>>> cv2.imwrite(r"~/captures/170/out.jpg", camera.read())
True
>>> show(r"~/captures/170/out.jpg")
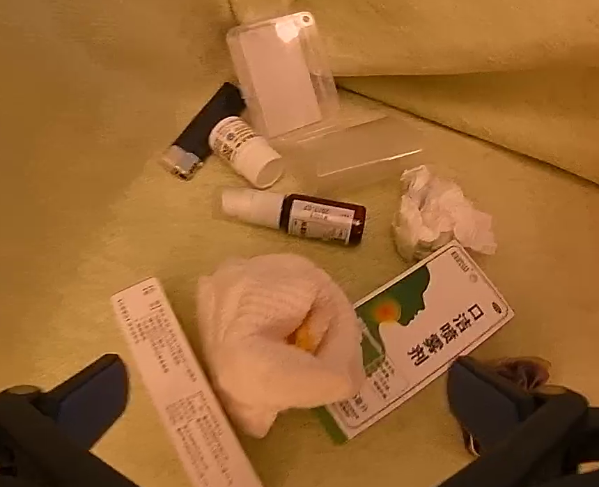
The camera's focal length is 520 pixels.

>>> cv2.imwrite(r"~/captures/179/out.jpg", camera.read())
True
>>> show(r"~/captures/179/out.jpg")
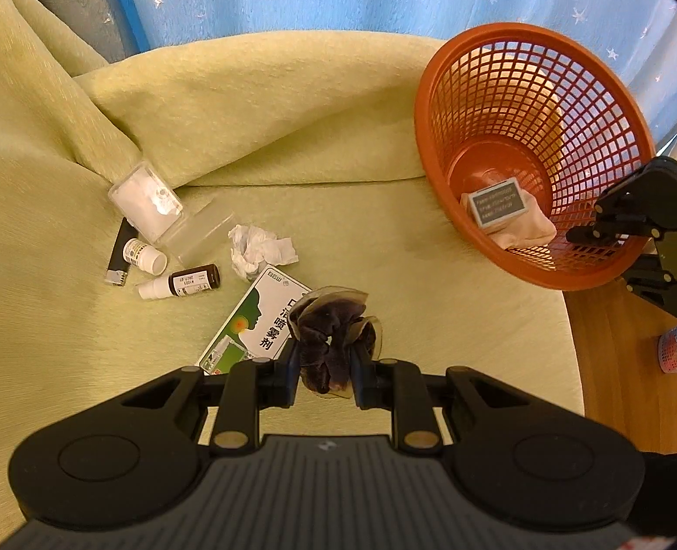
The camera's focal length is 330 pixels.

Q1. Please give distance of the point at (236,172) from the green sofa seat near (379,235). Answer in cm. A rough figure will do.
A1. 17

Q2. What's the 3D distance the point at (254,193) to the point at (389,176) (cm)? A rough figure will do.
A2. 16

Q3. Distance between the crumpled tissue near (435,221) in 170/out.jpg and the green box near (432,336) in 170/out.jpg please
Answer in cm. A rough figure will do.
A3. 7

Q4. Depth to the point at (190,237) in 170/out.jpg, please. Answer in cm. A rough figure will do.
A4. 32

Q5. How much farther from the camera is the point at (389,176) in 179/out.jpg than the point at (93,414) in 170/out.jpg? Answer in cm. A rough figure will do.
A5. 26

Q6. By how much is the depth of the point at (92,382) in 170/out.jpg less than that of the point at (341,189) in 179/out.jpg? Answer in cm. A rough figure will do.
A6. 25

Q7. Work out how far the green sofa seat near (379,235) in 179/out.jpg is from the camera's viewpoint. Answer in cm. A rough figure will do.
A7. 35

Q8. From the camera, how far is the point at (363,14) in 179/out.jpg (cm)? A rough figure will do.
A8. 32

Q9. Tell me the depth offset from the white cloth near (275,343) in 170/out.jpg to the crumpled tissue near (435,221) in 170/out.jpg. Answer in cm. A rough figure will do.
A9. 8

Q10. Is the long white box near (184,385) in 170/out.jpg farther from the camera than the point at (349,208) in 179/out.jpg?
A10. no

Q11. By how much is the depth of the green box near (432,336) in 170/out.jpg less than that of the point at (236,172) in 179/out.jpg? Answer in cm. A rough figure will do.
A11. 8

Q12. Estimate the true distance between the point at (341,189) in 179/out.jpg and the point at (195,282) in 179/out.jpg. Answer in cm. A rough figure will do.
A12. 19

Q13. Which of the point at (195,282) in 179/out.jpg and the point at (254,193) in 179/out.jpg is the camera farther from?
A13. point at (254,193) in 179/out.jpg

